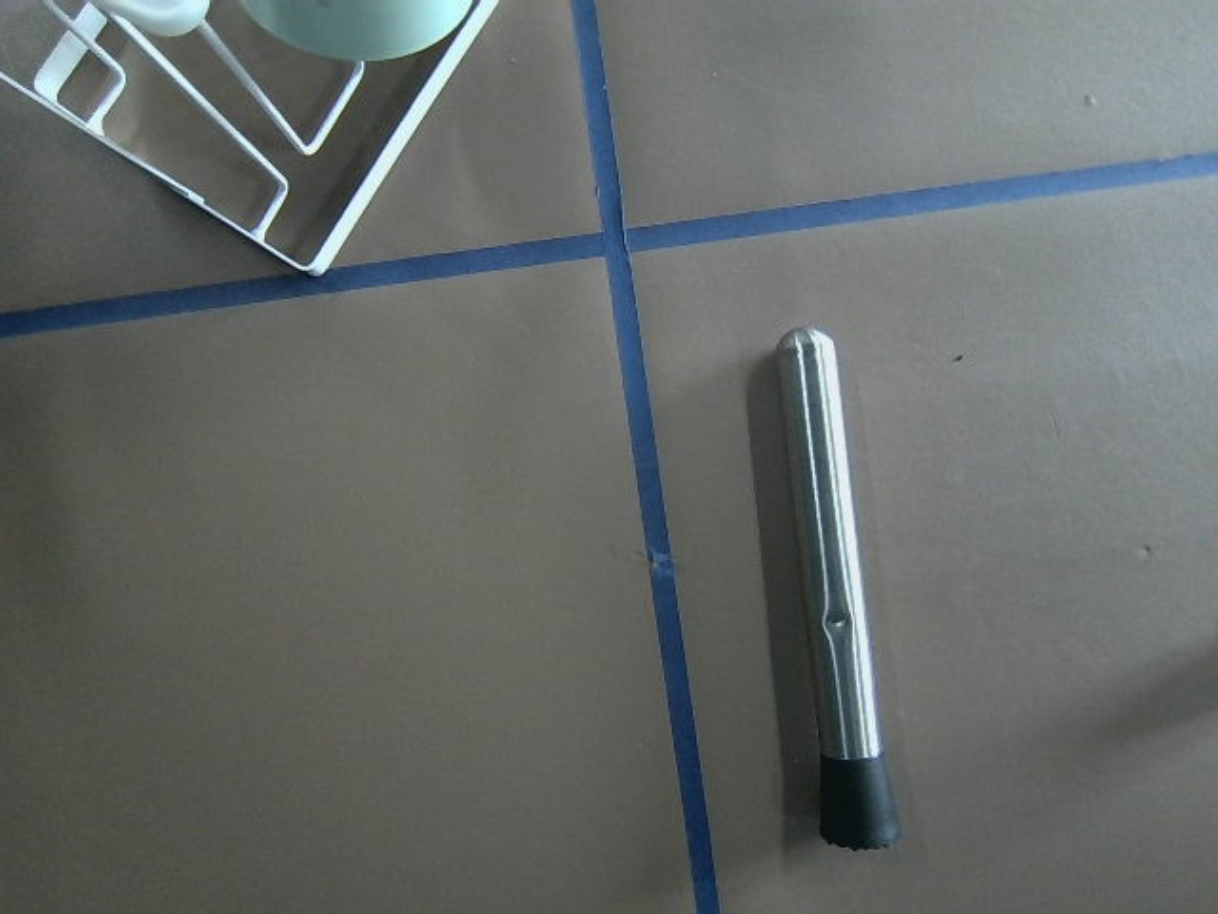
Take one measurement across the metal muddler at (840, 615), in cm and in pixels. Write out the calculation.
Physical size ≈ 20.7 cm
Edge pixels: (815, 330), (861, 848)
Size in pixels = √((861 − 815)² + (848 − 330)²) = 520 px
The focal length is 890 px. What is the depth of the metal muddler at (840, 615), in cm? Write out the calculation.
Depth = focal length × physical size / size in pixels = 890 × 20.7 / 520 = 35.4 cm
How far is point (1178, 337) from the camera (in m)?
0.374
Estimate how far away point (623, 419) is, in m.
0.367
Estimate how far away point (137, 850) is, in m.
0.362
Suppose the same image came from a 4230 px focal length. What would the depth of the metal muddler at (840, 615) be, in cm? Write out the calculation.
Depth = focal length × physical size / size in pixels = 4230 × 20.7 / 520 = 168.4 cm
